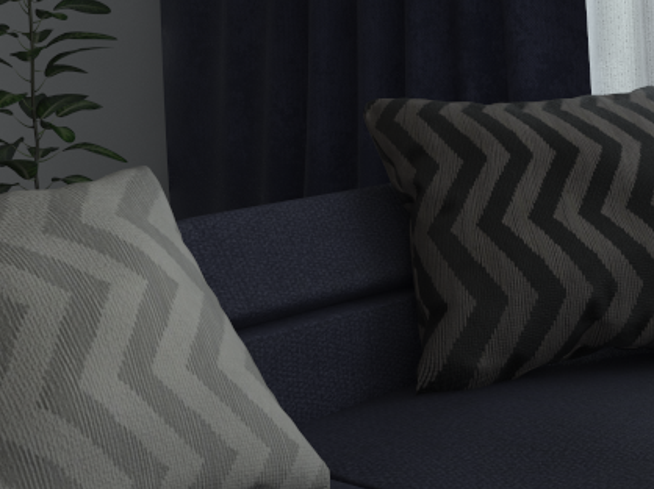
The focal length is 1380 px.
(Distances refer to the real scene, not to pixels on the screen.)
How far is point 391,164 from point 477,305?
0.30 m

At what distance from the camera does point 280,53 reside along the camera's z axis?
391 cm

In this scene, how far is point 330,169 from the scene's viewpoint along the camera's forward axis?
3828 mm

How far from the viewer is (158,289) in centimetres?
165

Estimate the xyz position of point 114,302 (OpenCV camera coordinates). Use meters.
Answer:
(-0.23, 0.06, 1.59)

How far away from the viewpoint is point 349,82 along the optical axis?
3.79 metres

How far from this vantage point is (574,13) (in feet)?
10.5

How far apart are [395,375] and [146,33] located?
2362 mm

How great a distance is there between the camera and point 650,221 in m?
2.16

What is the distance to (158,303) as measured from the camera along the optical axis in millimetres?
1635

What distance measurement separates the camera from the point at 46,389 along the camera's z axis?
1500mm

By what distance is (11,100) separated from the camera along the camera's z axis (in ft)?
10.8

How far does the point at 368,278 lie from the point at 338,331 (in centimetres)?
11

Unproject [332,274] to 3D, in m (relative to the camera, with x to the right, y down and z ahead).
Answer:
(0.01, 0.04, 2.12)

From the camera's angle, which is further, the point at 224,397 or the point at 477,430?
the point at 477,430

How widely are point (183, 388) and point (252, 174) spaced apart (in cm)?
254

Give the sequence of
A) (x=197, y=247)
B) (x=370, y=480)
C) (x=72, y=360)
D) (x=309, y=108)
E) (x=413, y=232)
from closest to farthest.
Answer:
(x=72, y=360), (x=370, y=480), (x=197, y=247), (x=413, y=232), (x=309, y=108)

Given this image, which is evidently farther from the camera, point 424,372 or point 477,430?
point 424,372

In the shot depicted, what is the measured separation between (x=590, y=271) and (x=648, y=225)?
0.44 ft

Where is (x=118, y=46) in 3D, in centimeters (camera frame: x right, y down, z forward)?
(-63, -60, 422)

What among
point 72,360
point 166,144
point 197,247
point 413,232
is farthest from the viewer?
point 166,144

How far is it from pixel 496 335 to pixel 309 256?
30 cm

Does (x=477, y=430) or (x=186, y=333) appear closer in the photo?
(x=186, y=333)
